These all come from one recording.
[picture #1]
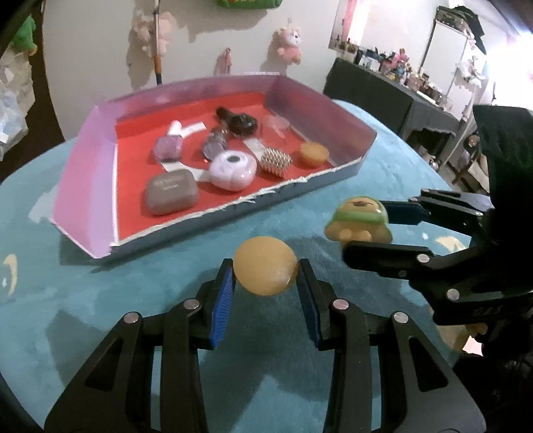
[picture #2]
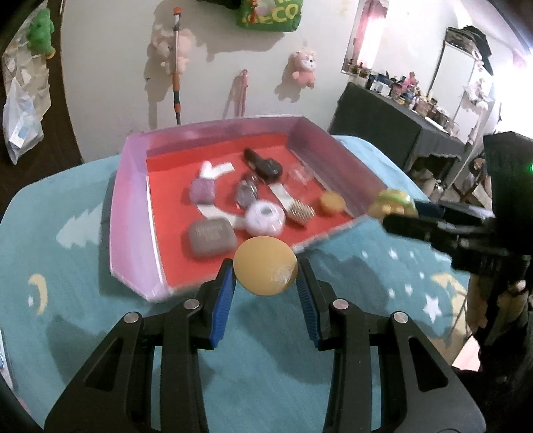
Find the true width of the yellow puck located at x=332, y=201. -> Approx. 1.5 in
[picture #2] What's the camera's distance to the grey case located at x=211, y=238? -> Approx. 8.0 in
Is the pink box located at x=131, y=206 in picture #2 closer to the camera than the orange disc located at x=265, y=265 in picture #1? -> Nope
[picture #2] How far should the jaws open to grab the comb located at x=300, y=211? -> Approx. 1.2 in
